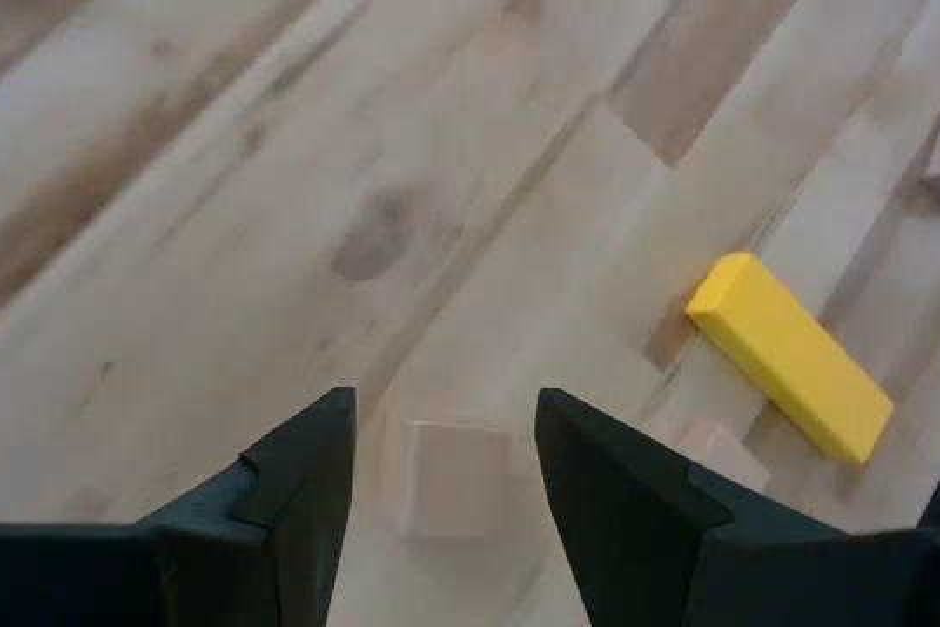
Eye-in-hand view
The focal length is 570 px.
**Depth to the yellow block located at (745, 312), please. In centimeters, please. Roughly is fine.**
About 20 centimeters

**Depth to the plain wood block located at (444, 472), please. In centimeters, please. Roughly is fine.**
About 18 centimeters

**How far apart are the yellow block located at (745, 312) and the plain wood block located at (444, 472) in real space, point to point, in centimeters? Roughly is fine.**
About 12 centimeters

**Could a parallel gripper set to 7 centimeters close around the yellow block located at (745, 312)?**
Yes

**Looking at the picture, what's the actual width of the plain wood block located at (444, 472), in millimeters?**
About 42 millimeters

